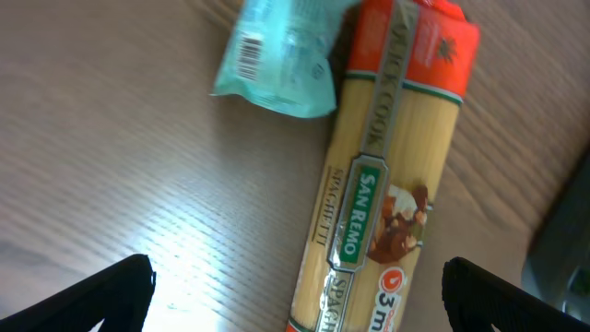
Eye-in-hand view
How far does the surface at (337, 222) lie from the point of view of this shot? Approximately 20.2cm
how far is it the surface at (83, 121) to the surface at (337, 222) Approximately 17.7cm
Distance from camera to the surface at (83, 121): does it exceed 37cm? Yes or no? No
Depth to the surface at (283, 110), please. Approximately 19.0cm
